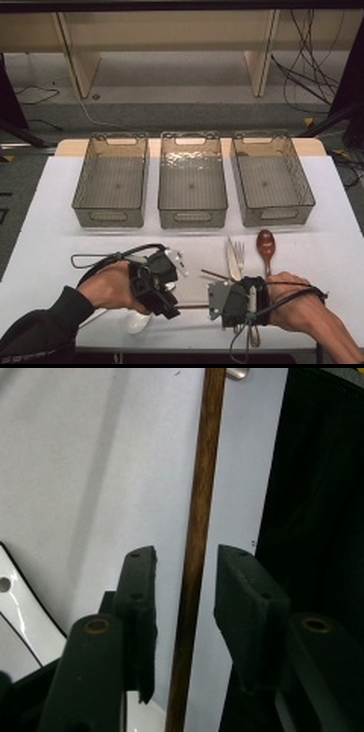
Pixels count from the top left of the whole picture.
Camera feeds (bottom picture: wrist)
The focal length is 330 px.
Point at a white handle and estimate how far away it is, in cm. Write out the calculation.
Location: (8, 596)
Edge pixels: (2, 614), (32, 592)
Span in pixels = √((32 − 2)² + (614 − 592)²) = 37 px
Physical span ≈ 1.4 cm
Distance from the camera = focal length × physical span ÷ span in pixels = 330 × 1.4 ÷ 37 = 12.5 cm
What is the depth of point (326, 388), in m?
0.250
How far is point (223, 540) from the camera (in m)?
0.166
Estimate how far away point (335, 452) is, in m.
0.234
